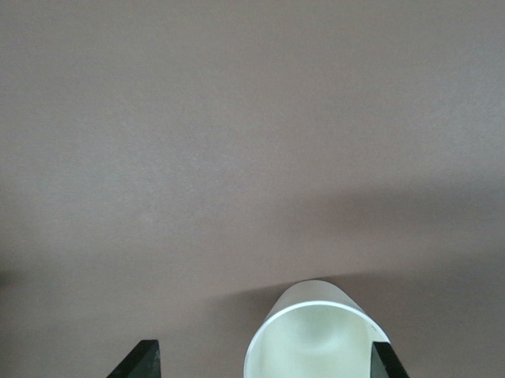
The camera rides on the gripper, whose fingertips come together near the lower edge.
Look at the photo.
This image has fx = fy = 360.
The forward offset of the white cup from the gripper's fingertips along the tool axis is 84 mm.
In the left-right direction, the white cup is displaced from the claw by 25 mm right.
